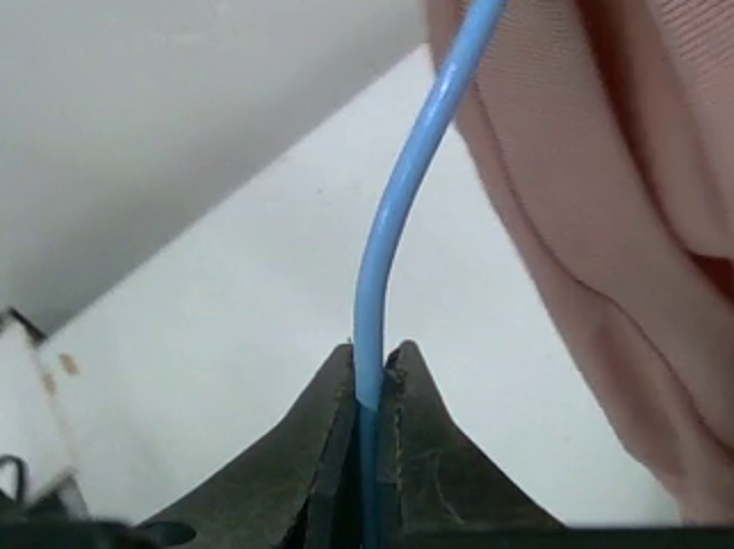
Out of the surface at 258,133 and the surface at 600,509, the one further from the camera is the surface at 258,133.
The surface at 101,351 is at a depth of 655 mm.
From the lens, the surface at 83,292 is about 759 mm away.
